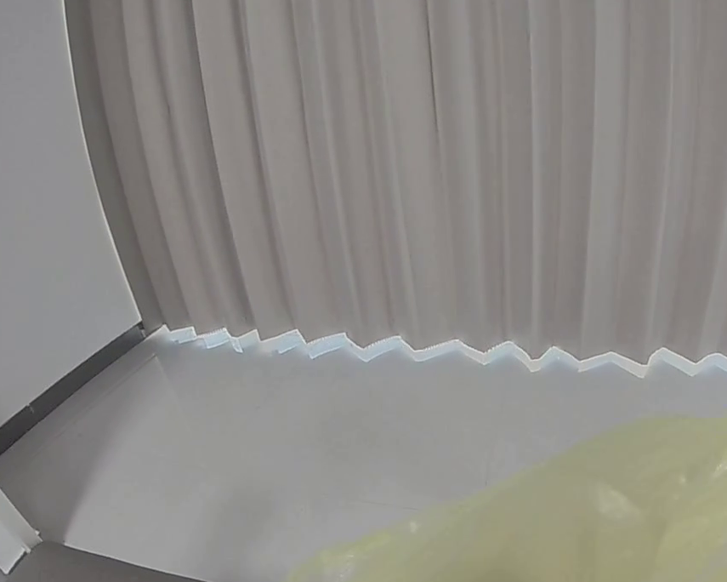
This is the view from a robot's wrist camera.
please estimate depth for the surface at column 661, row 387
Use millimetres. 1164
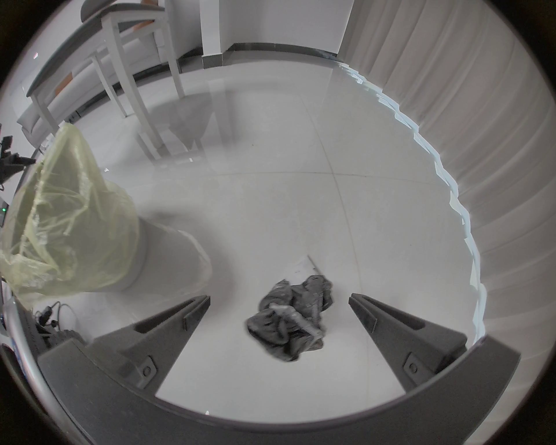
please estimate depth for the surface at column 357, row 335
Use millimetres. 232
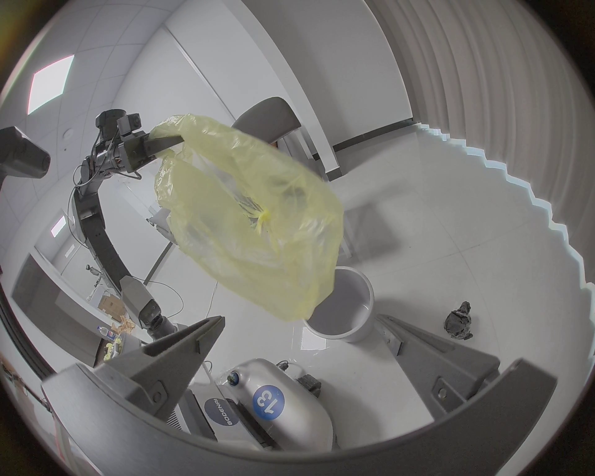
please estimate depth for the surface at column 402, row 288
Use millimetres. 567
